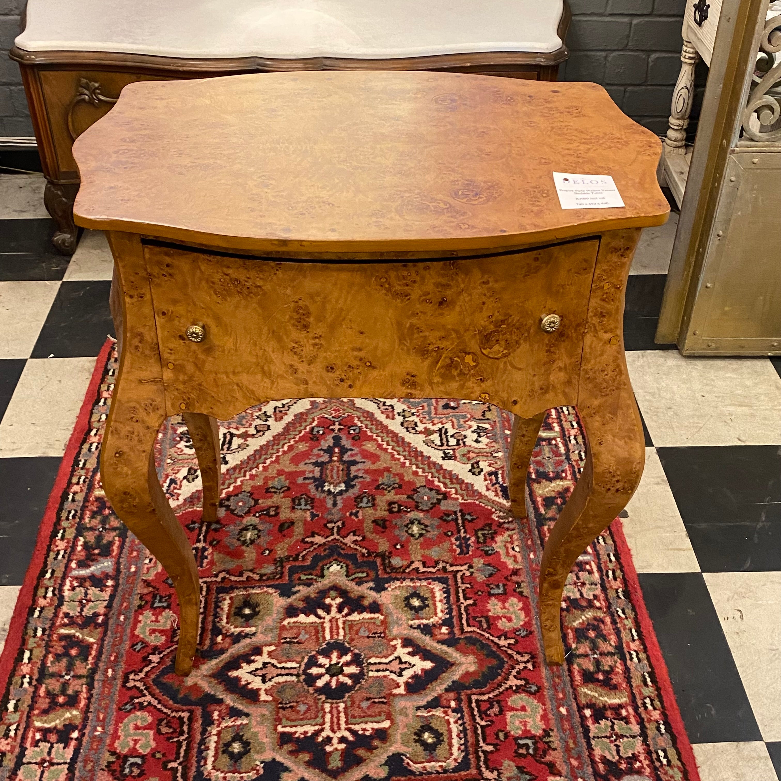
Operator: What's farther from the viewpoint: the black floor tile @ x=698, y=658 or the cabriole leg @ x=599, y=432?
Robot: The black floor tile.
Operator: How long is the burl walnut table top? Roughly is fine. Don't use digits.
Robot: Seventy-one centimetres.
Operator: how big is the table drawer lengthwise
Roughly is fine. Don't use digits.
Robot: Fifty-one centimetres.
